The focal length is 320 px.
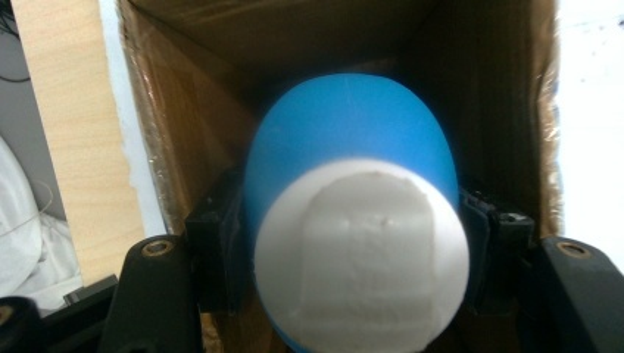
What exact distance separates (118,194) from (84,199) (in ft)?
0.117

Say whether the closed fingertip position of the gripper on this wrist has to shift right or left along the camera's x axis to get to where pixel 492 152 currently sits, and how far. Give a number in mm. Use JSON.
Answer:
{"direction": "right", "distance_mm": 39}

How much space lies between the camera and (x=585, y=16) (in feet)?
0.706

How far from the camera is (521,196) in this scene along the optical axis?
2.80 inches

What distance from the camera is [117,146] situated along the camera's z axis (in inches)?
10.77

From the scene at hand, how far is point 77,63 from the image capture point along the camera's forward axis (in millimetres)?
271

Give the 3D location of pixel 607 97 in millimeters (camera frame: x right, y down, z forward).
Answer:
(204, -55, 219)

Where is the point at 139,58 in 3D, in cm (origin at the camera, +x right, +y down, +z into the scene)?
(-4.3, -3.0, 7.9)

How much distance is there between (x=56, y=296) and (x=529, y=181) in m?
1.331

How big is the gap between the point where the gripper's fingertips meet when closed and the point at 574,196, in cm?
21.3

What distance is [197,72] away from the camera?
92mm

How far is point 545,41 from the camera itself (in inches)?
2.80

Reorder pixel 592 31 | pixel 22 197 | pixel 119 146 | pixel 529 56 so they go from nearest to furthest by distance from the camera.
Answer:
pixel 529 56
pixel 592 31
pixel 119 146
pixel 22 197

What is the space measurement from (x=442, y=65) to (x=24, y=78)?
1.286 m

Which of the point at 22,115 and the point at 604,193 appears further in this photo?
the point at 22,115

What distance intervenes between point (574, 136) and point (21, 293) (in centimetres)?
142.1

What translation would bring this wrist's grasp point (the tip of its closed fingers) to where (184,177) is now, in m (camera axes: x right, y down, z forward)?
(-0.041, -0.007, -0.036)

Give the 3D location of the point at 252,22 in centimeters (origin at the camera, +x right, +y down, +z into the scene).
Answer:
(-1.6, -4.2, 8.7)

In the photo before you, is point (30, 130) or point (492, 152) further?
point (30, 130)

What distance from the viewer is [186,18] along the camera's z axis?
9.2cm

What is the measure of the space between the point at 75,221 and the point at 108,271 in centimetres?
5.5

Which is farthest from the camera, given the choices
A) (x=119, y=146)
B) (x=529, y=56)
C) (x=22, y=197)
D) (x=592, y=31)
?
(x=22, y=197)

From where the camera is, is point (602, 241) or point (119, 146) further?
point (119, 146)

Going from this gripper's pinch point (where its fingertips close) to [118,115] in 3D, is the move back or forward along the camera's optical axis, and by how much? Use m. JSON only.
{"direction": "forward", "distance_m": 0.153}

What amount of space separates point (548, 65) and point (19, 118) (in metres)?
1.345

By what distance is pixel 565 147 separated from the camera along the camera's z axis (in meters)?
0.225

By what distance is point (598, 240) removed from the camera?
23.1 cm
